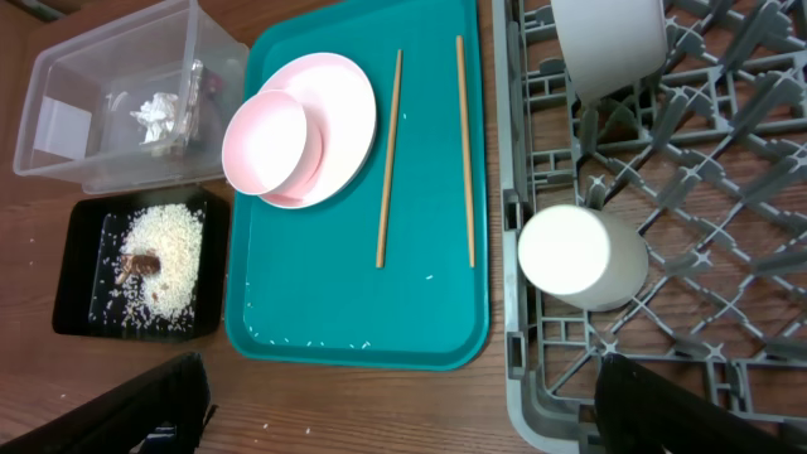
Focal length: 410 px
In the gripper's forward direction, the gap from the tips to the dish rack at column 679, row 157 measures 24.1 cm.
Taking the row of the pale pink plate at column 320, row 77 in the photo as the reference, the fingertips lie below it.
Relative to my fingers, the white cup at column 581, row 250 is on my right.
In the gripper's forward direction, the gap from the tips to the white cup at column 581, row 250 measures 14.6 cm.
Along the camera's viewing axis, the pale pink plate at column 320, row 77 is 47.6 cm out.
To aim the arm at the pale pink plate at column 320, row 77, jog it 9.5 cm to the left and 3.0 cm up.
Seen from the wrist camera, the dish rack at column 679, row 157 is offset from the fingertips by 21.7 cm to the right.
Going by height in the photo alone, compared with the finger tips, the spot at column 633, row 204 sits higher.
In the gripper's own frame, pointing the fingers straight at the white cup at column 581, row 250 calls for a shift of 10.9 cm to the right and 4.5 cm down.
